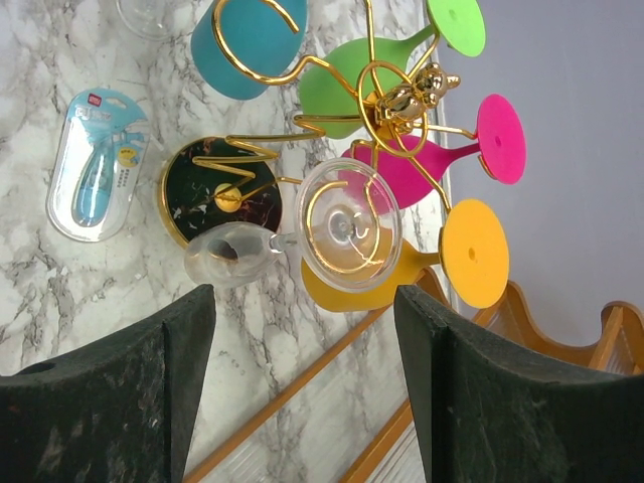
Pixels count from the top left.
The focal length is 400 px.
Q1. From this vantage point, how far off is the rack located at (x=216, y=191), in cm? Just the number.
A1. 47.1

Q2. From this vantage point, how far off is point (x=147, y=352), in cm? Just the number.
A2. 8.9

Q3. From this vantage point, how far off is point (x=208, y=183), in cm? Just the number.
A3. 46.6

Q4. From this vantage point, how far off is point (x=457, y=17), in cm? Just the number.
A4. 31.3

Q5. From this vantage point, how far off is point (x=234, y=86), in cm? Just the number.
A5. 34.1

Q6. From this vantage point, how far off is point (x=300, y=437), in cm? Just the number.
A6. 51.4

